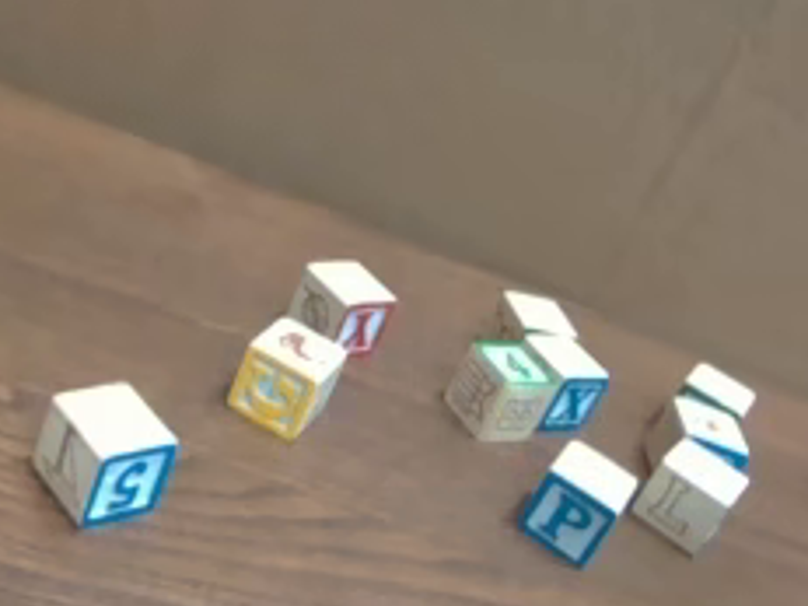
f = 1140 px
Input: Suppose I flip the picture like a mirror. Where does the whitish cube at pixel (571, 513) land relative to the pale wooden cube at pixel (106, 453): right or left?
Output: left
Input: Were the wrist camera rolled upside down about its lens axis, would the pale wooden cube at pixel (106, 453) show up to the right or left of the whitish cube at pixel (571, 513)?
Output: right
